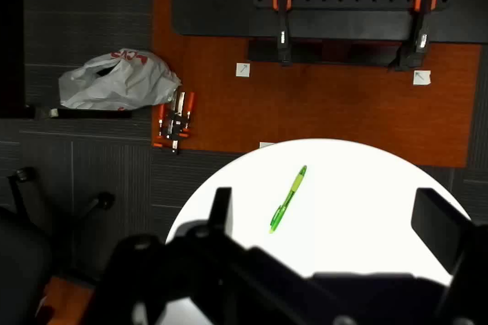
how wide the plastic bag near column 119, row 81 is (mm)?
=> 218 millimetres.
What is the depth value of the table near column 352, row 179 (mm)?
=> 575 millimetres.
Which of the pen near column 288, row 199 and the plastic bag near column 119, row 81 is at the front, depth-wise?
=> The pen.
